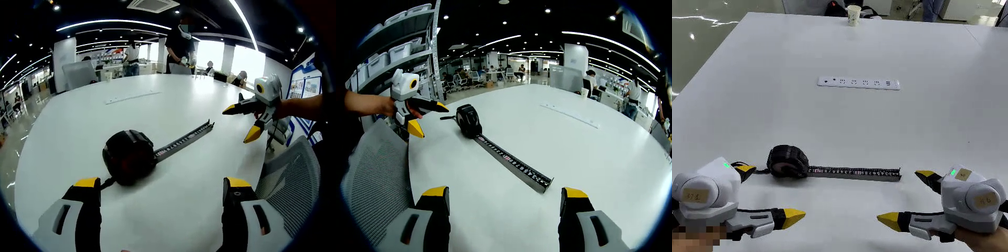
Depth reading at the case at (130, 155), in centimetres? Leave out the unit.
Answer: 14.7
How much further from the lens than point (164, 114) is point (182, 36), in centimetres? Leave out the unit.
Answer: 77.1
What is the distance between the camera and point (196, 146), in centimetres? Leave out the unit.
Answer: 28.0
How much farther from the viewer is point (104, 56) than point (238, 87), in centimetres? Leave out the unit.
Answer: 293.2
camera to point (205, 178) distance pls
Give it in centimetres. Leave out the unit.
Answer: 20.2
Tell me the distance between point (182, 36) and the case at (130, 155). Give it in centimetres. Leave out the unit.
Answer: 170.3
